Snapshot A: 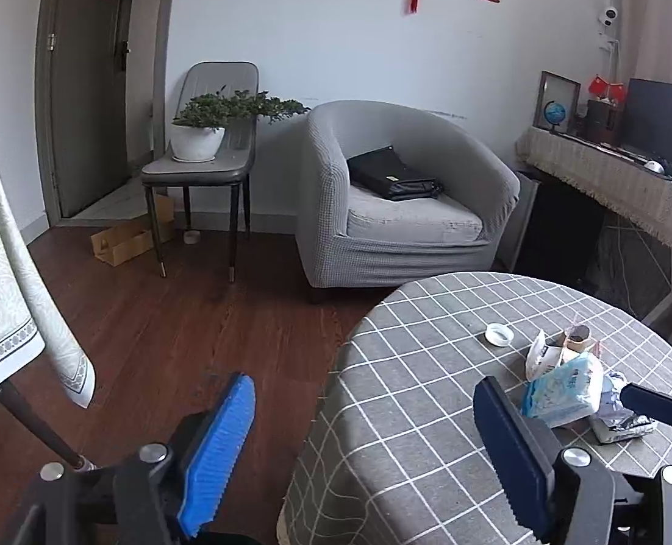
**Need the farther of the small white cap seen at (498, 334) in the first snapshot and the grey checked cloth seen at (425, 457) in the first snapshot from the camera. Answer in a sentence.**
Comparing the small white cap seen at (498, 334) in the first snapshot with the grey checked cloth seen at (425, 457) in the first snapshot, the object at greater depth is the small white cap.

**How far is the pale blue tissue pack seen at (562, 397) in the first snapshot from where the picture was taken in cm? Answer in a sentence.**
The z-distance from the camera to the pale blue tissue pack seen at (562, 397) in the first snapshot is 24.2 cm.

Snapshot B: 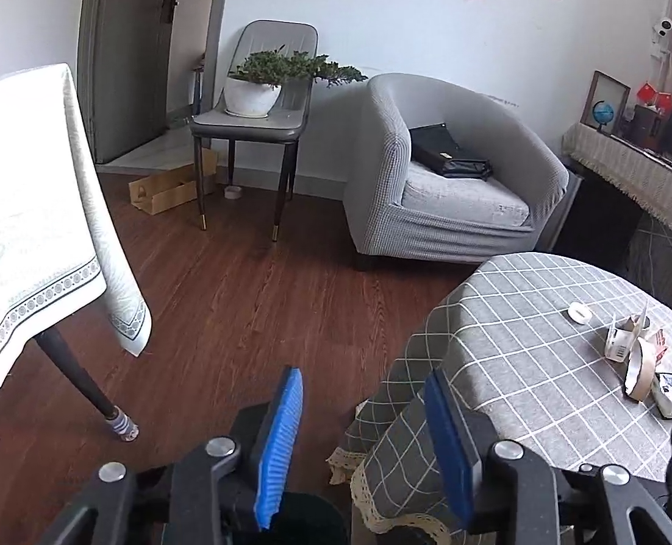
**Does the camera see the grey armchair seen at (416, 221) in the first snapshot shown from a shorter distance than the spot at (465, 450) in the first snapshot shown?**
No.

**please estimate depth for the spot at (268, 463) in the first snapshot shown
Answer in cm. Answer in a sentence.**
The estimated depth of the spot at (268, 463) in the first snapshot shown from the camera is 76.1 cm.

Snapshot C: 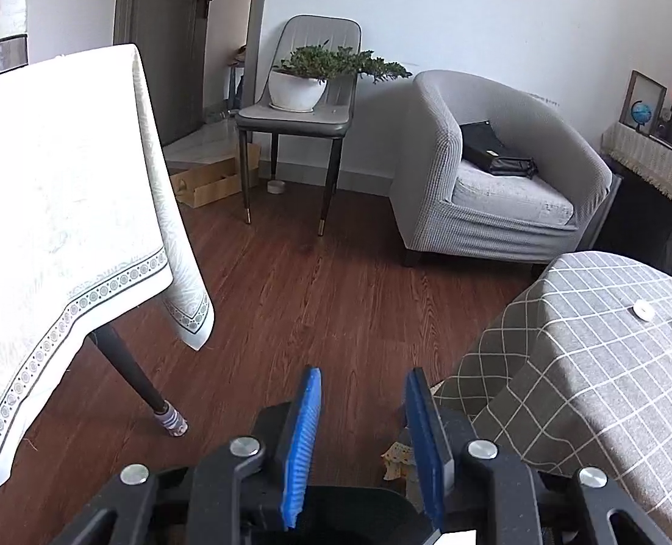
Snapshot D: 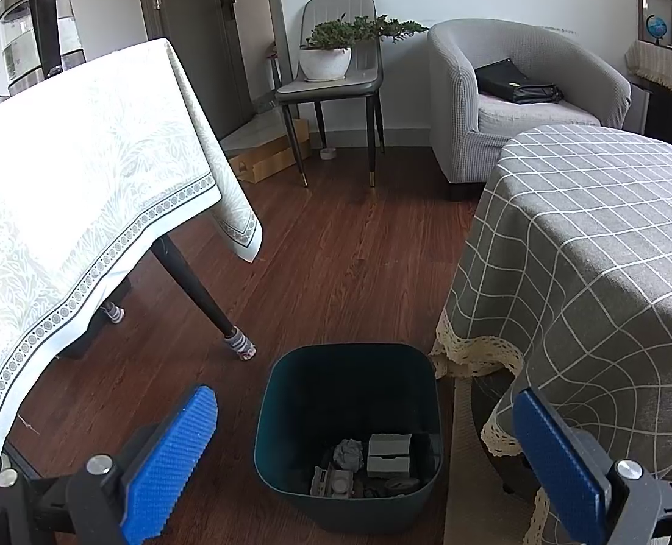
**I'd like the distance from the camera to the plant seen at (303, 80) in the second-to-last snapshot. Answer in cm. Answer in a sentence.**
From the lens, the plant seen at (303, 80) in the second-to-last snapshot is about 121.5 cm away.

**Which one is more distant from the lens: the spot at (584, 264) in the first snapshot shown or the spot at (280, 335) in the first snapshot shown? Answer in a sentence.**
Out of the spot at (584, 264) in the first snapshot shown and the spot at (280, 335) in the first snapshot shown, the one further from the camera is the spot at (584, 264) in the first snapshot shown.

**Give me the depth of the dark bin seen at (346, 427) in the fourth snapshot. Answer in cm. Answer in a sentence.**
Looking through the camera, the dark bin seen at (346, 427) in the fourth snapshot is about 64.4 cm away.

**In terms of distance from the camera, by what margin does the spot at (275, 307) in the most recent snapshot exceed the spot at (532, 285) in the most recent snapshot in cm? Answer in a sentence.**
Behind the spot at (532, 285) in the most recent snapshot, at a greater camera distance, sits the spot at (275, 307) in the most recent snapshot, by 71.0 cm.

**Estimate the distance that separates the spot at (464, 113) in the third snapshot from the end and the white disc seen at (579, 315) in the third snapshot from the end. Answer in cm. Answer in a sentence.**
A string stretched from the spot at (464, 113) in the third snapshot from the end to the white disc seen at (579, 315) in the third snapshot from the end would measure 130.1 cm.

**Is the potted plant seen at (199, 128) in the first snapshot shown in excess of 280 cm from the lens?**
No.

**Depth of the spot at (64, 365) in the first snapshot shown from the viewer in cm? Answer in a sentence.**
The distance from the camera to the spot at (64, 365) in the first snapshot shown is 45.7 cm.

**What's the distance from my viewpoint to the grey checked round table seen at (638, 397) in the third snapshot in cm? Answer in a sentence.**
As far as I can tell, the grey checked round table seen at (638, 397) in the third snapshot is 24.3 cm from the camera.

